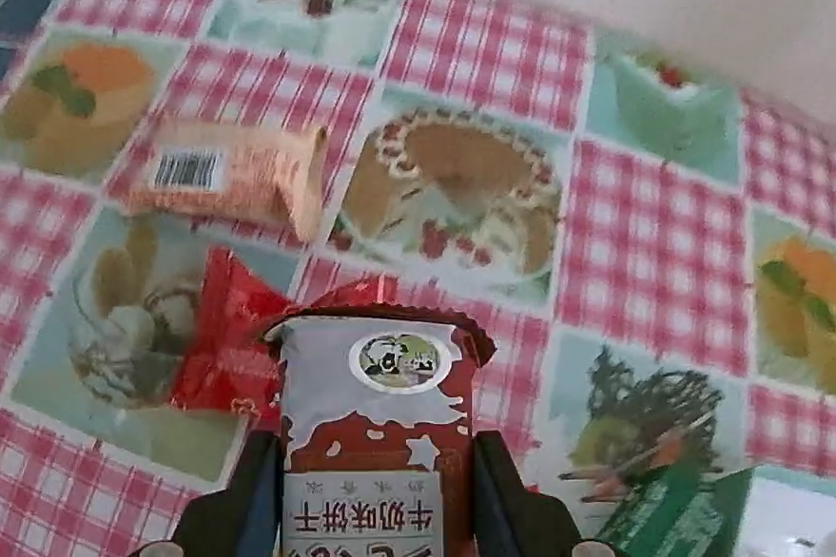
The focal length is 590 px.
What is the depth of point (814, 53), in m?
0.314
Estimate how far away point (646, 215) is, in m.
0.307
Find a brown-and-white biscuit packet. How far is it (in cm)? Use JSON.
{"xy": [373, 463], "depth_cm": 10.8}
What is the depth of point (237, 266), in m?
0.235
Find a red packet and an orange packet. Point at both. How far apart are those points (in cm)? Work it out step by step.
Red packet: at (230, 349), depth ≈ 22.1 cm
Orange packet: at (230, 173), depth ≈ 26.2 cm
Gap across the image ≈ 7.8 cm
Depth gap = 26.2 − 22.1 = 4.1 cm
Total distance = √(gap across the image² + depth gap²) = √(7.8² + 4.1²) = 8.8 cm
